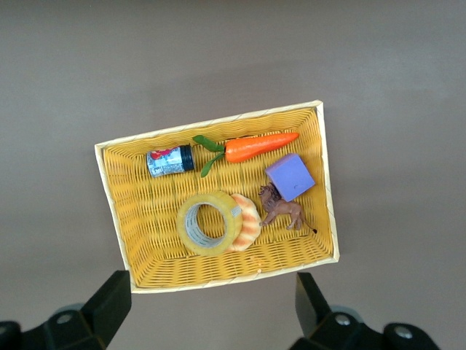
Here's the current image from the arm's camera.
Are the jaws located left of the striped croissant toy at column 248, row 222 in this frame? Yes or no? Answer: Yes
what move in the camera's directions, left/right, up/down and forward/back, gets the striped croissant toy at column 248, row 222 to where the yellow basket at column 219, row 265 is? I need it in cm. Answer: 5.5 centimeters left, 8.5 centimeters down, 1.9 centimeters forward
